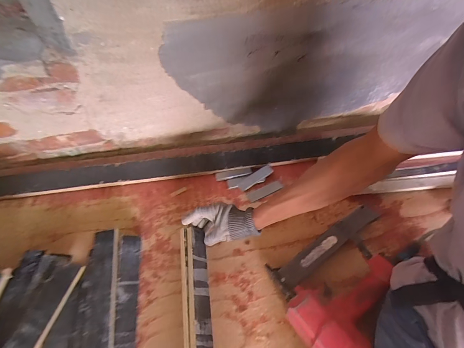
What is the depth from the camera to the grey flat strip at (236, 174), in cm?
71.5
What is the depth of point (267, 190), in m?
0.683
